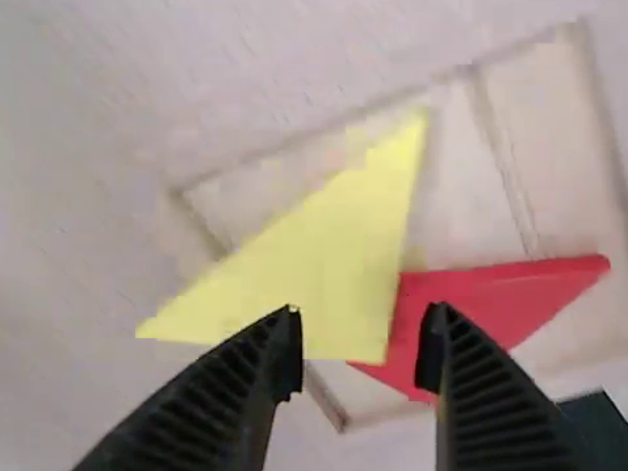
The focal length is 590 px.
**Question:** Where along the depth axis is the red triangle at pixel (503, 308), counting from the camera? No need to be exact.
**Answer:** 16 centimeters

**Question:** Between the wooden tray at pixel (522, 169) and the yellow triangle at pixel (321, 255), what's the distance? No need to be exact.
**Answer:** 6 centimeters

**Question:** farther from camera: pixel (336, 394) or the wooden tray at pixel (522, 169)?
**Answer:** pixel (336, 394)

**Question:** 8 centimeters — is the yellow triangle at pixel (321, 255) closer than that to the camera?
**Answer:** no

